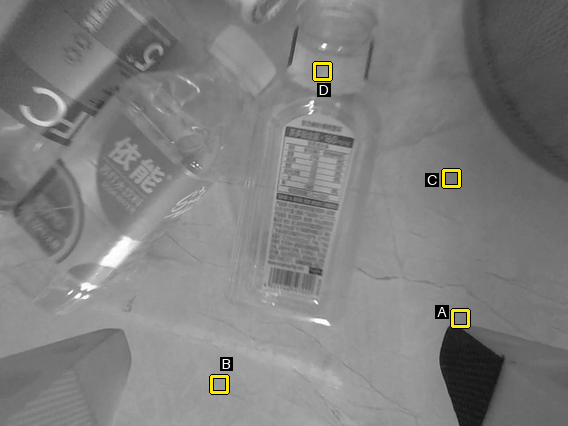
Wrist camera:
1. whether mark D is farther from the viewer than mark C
No.
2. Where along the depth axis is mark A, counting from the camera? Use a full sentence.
From where the picture was taken, mark A is about 208 millimetres away.
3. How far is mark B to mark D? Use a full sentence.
Between mark B and mark D, the distance is 191 millimetres.
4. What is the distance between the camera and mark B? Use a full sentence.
The image puts mark B at a depth of 217 millimetres.
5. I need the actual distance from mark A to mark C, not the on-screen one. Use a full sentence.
distance from mark A to mark C is roughly 84 millimetres
